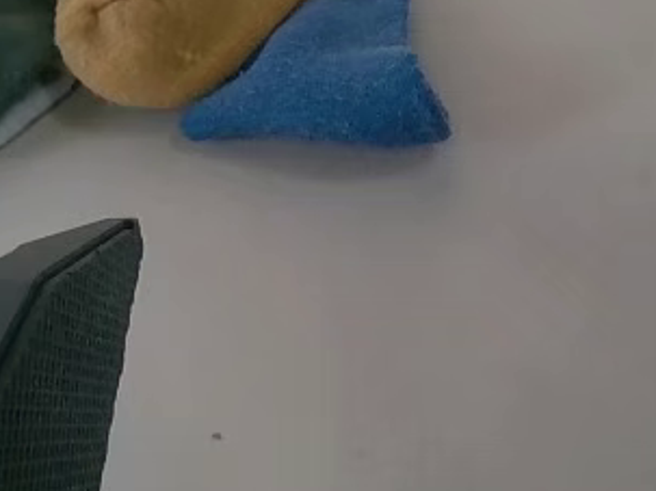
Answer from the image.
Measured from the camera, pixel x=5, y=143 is 283 mm away.
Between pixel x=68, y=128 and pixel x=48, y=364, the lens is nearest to pixel x=48, y=364.
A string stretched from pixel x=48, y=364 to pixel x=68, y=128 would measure 225 mm.
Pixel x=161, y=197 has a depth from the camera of 260 mm.
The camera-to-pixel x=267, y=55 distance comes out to 270 mm.
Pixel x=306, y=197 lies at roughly 254 mm from the camera.
